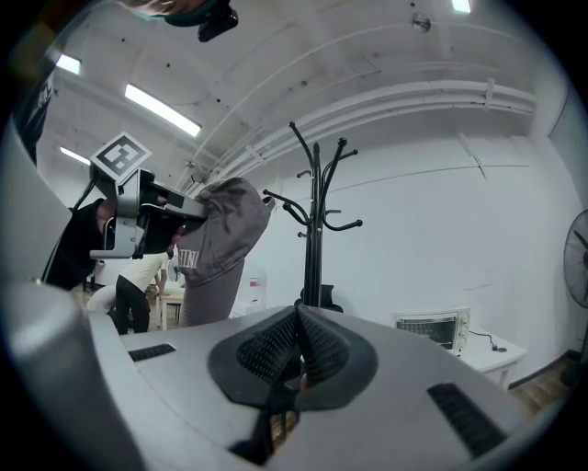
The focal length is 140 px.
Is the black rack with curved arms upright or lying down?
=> It is upright.
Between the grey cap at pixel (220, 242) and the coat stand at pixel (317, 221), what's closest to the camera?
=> The grey cap
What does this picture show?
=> A wide-angle view of a white room where a second gripper on the left holds a grey fabric item near a black rack with curved hooks, with people in the background.
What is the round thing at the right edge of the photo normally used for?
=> It is a fan, used to blow air and cool a room.
